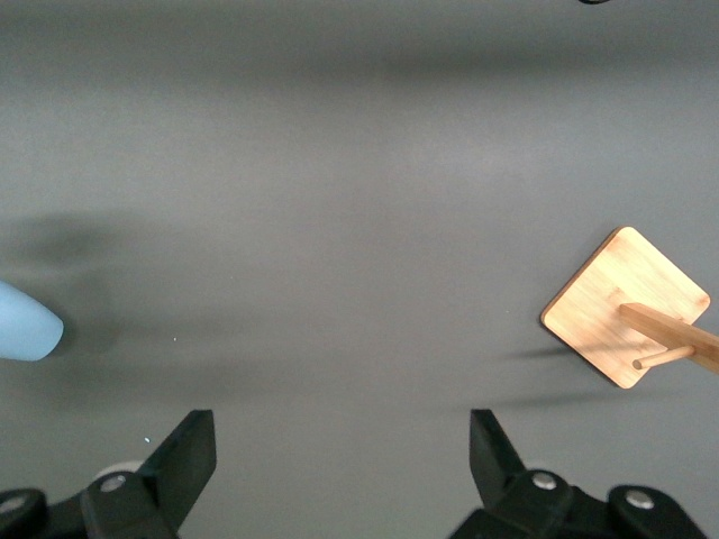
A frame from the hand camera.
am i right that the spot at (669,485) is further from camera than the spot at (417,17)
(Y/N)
Y.
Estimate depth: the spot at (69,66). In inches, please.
19.9
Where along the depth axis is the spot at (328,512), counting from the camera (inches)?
24.1
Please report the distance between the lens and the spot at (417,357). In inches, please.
22.6
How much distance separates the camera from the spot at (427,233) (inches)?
21.4
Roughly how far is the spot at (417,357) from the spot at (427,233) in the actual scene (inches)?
6.5
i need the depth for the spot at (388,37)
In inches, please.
19.8
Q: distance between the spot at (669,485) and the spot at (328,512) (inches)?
19.1
